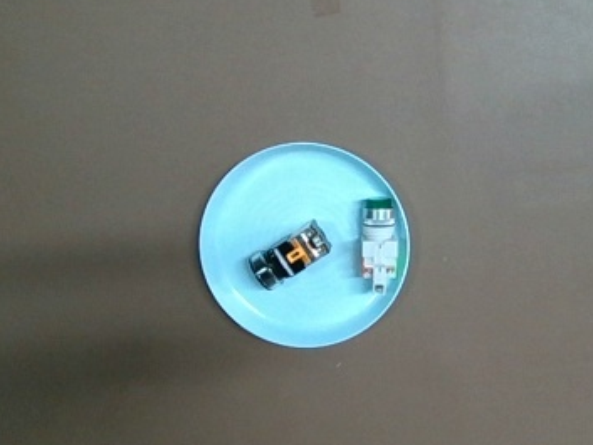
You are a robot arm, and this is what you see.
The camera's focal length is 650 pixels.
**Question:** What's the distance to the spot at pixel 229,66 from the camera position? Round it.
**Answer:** 22 inches

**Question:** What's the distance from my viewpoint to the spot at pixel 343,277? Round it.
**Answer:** 23 inches

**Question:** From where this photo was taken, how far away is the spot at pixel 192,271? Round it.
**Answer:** 24 inches

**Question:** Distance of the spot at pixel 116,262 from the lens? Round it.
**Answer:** 24 inches

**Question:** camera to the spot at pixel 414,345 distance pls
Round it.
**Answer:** 24 inches

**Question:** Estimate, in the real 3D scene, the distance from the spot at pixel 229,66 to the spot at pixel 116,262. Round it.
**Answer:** 8 inches

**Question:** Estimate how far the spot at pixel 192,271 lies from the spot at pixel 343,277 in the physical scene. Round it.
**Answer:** 5 inches

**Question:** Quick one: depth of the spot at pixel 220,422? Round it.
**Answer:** 25 inches

